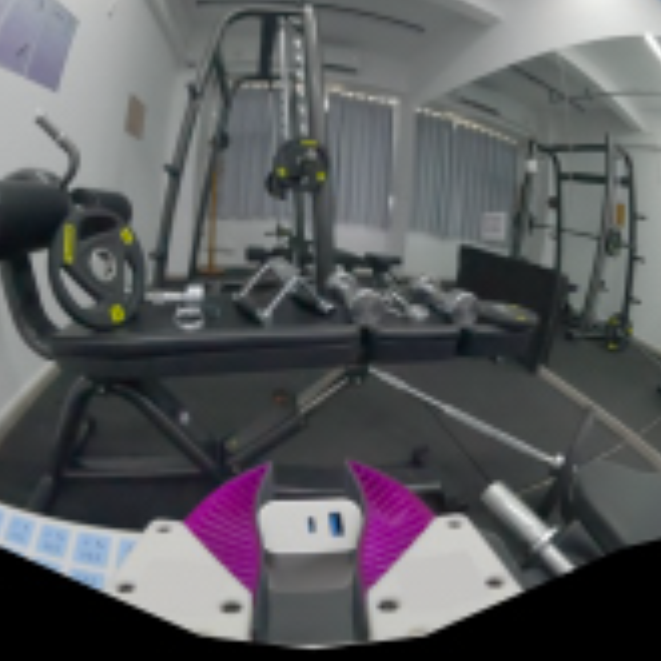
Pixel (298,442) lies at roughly 1.28 m from the camera.
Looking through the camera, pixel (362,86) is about 3.66 m away.
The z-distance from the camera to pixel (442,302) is 0.81 m.
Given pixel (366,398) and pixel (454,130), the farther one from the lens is pixel (454,130).
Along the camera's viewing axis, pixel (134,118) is 2.06 m out.
